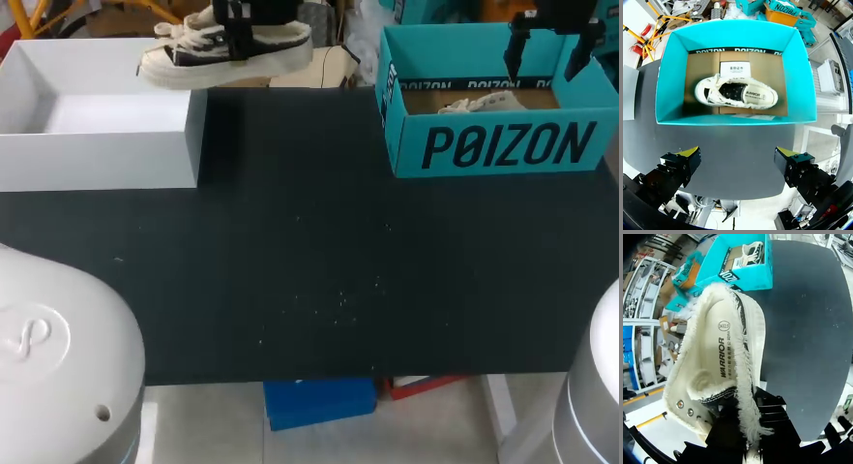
Input: From where this photo was taken, how far away is the worktop seen at (806, 330)?
Output: 0.309 metres
Input: The teal box seen at (744, 270) or the shoe seen at (715, 378), farther from camera?
Output: The teal box
Input: Give me the range from the camera to point (698, 292).
Output: 1.318 metres
Input: Compared to point (833, 346), how much farther from the lens is point (682, 295)?
Output: 0.948 metres
